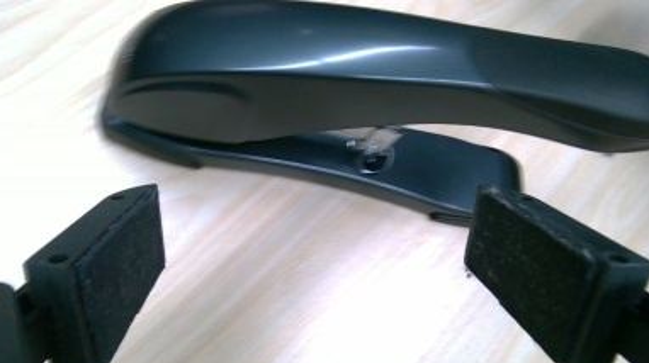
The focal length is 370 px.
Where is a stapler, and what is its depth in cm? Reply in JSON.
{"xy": [270, 87], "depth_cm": 13.5}
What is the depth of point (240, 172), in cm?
19.4
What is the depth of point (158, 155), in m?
0.186
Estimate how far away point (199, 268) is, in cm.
17.3
